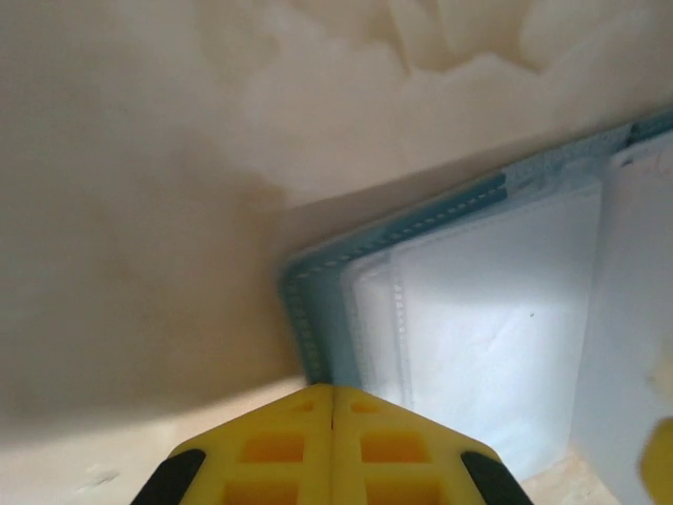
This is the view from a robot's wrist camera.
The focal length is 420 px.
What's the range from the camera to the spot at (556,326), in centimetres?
12.6 centimetres
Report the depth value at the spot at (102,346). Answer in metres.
0.080 metres
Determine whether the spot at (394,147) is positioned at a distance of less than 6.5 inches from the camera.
yes
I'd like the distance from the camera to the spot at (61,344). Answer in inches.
3.0 inches
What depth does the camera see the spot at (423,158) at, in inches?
3.5 inches
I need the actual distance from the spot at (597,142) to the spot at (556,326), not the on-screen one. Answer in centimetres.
5.5 centimetres
